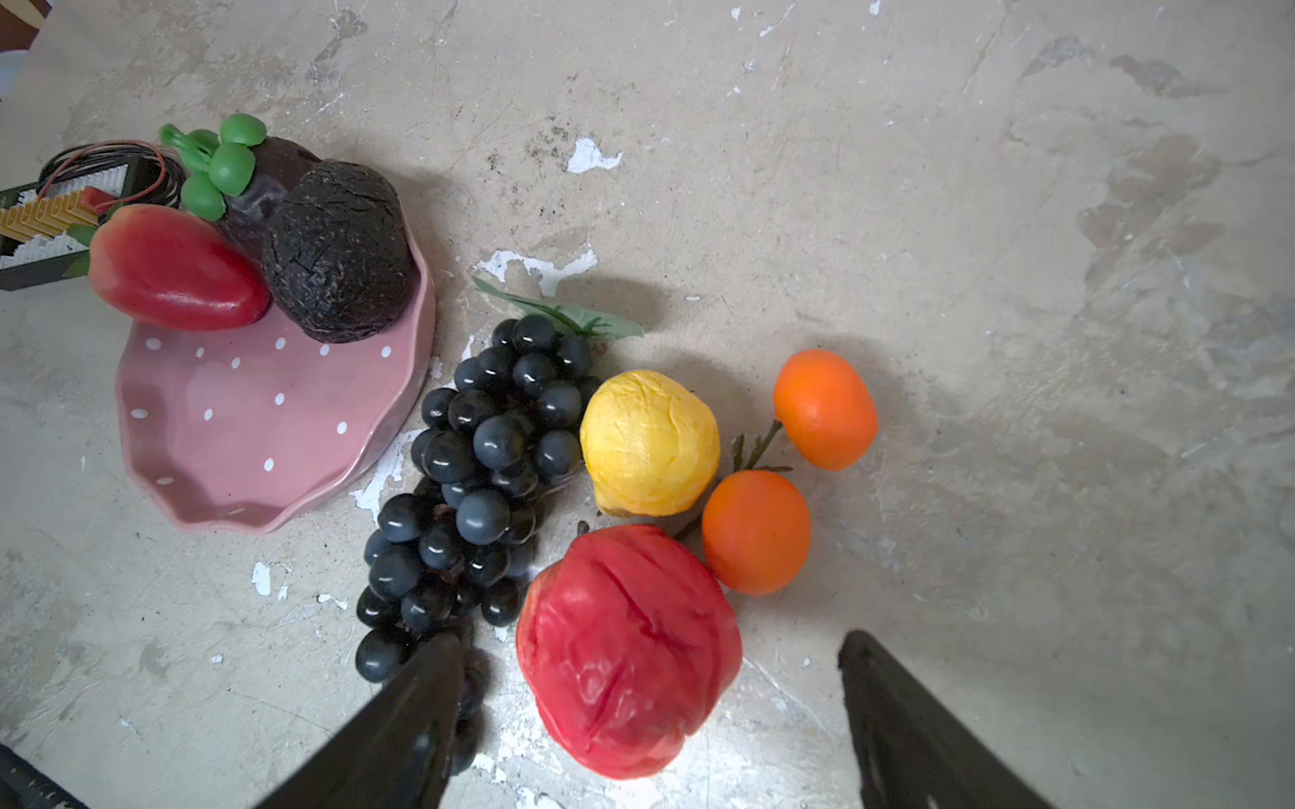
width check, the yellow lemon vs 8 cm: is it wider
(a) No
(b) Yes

a

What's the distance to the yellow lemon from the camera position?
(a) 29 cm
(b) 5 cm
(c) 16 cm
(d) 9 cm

c

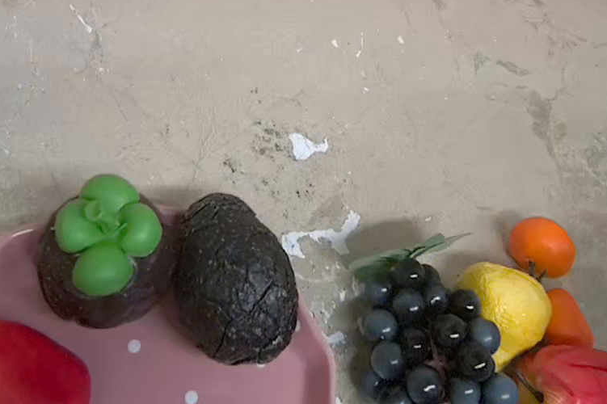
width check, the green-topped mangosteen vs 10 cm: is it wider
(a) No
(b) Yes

a

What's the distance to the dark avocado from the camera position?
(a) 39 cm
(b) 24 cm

b

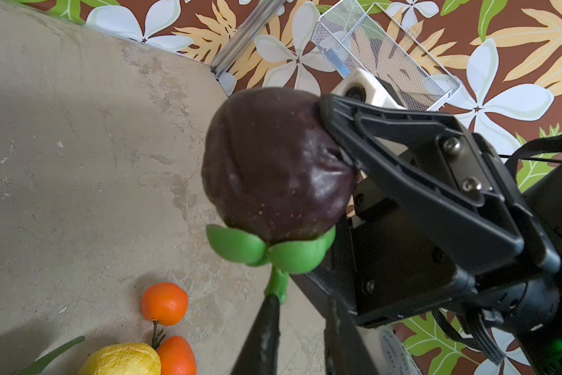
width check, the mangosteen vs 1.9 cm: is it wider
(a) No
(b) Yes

b

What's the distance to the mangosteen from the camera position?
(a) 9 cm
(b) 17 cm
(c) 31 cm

a

